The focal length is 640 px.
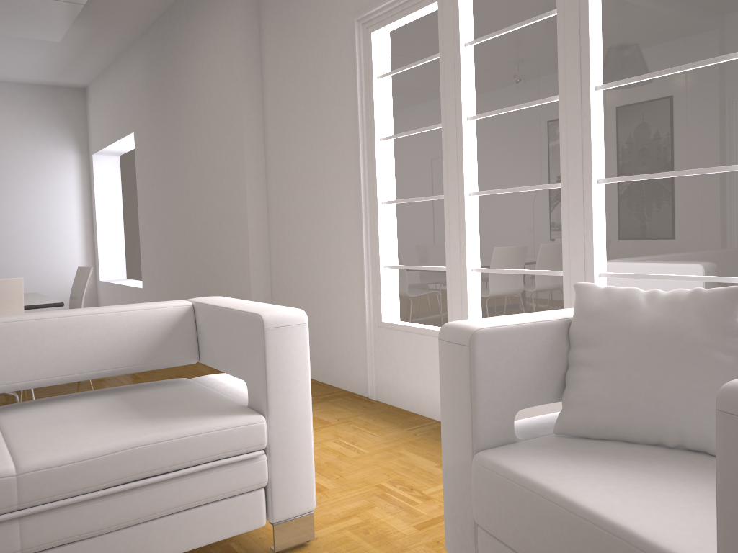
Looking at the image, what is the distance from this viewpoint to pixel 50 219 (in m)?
9.65

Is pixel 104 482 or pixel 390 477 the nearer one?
pixel 104 482

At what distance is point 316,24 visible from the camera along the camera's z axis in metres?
4.57

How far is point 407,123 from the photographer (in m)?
3.87

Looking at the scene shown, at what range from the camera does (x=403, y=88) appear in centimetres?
388

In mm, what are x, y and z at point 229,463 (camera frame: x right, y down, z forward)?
(-458, 658, 2098)

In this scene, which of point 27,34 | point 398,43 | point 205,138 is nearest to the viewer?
point 398,43

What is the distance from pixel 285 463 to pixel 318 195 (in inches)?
108

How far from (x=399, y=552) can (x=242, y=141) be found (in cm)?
384

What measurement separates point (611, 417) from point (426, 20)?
2661 mm

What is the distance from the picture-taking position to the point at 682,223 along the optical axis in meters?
2.51

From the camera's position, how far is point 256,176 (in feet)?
17.5

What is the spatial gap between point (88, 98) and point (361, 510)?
907cm

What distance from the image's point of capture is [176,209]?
674 cm

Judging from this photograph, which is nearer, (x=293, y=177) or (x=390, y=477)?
(x=390, y=477)

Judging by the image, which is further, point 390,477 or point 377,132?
point 377,132

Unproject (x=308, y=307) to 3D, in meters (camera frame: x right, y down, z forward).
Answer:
(-0.46, 0.34, 4.90)

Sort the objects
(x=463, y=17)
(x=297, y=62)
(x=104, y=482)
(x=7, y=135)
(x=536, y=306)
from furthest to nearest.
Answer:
(x=7, y=135) → (x=297, y=62) → (x=463, y=17) → (x=536, y=306) → (x=104, y=482)

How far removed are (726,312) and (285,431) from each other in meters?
1.42

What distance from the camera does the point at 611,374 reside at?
5.85ft

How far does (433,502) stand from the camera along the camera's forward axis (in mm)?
2615

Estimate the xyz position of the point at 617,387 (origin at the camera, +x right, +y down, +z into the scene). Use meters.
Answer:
(0.69, 0.34, 1.76)

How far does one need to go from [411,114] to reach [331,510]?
230 cm
